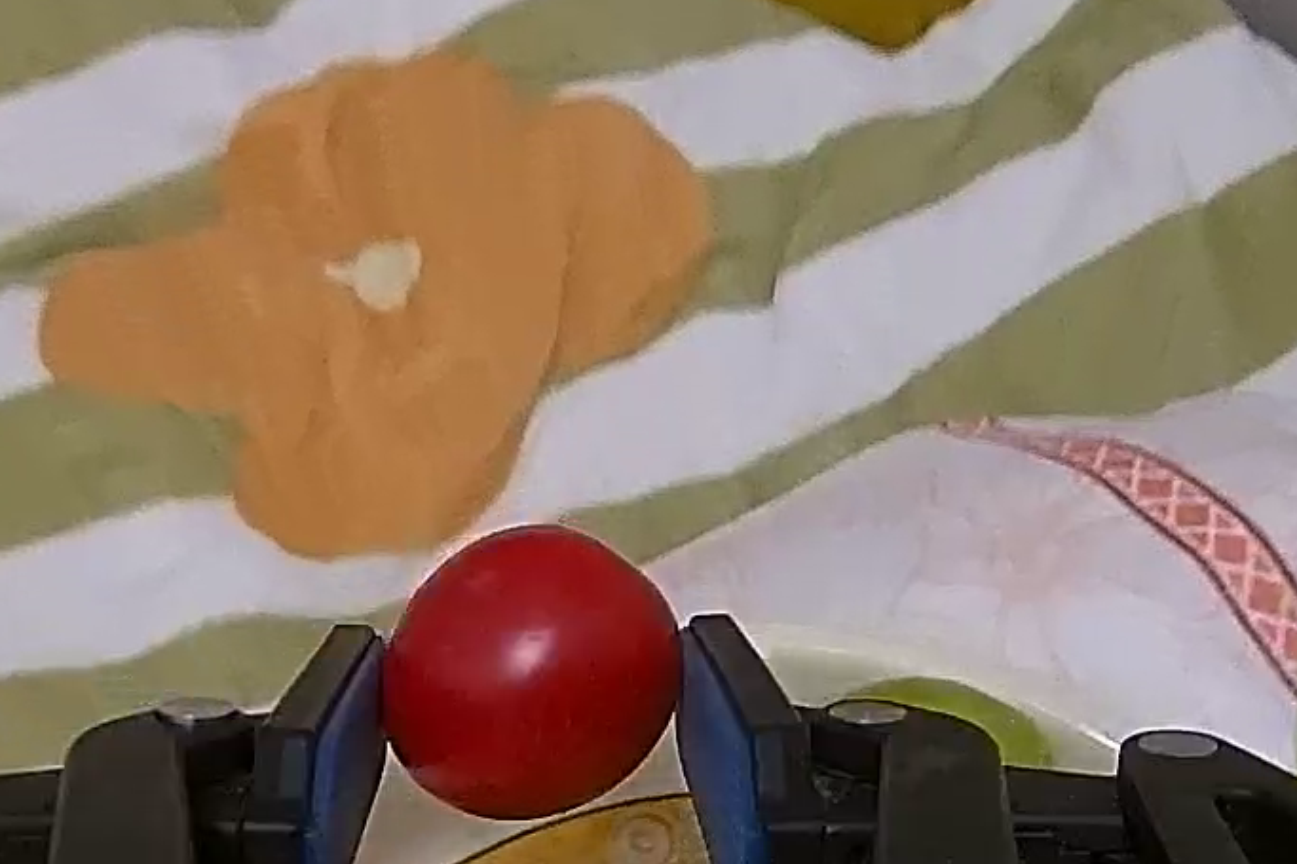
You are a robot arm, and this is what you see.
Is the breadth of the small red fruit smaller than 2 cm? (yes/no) no
